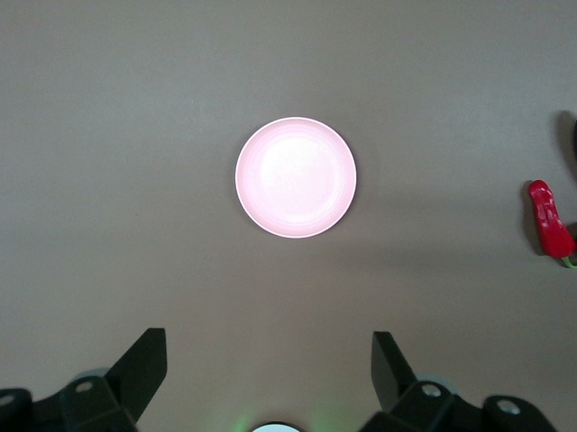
**Question:** For this photo, is the surface at (x=380, y=339) or the surface at (x=306, y=301) closer to the camera? Use a full sentence.
**Answer:** Depth-wise, of the surface at (x=380, y=339) and the surface at (x=306, y=301), the nearer is the surface at (x=380, y=339).

**Question:** Please report the distance between the lens and the surface at (x=530, y=254). No need to be exact. Use a full sentence.
**Answer:** The photo places the surface at (x=530, y=254) at a depth of 599 mm.

**Question:** How far does the pink plate near (x=296, y=177) lie from the point of view of this shot? No need to be exact. Use a full sentence.
**Answer:** From where the picture was taken, the pink plate near (x=296, y=177) is about 586 mm away.

**Question:** depth of the surface at (x=414, y=402)
No need to be exact. Use a full sentence.
**Answer:** From the viewpoint of this photo, the surface at (x=414, y=402) is 100 mm away.

**Question:** What's the distance from my viewpoint to the surface at (x=35, y=193)? No need to be exact. Tell me briefly.
**Answer:** The camera depth at the surface at (x=35, y=193) is 628 mm.

